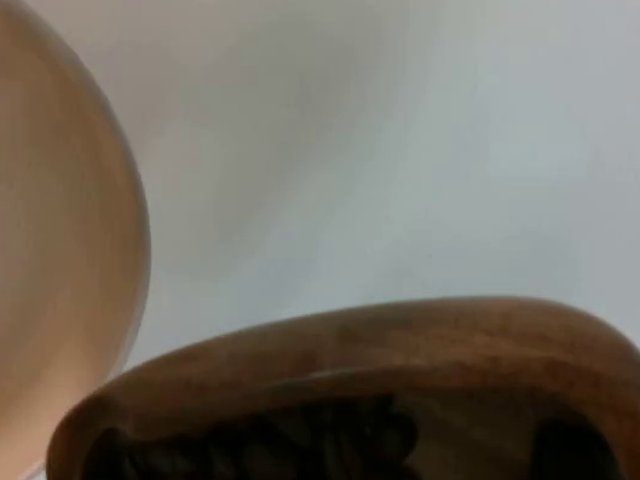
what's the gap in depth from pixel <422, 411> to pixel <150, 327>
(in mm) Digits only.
178
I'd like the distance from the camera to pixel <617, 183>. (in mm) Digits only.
390
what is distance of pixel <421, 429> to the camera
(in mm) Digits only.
123
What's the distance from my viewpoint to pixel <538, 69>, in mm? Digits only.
368
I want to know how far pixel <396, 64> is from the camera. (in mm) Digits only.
339
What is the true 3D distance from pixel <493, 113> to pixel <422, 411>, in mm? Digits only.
263
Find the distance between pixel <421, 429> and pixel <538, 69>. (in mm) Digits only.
286
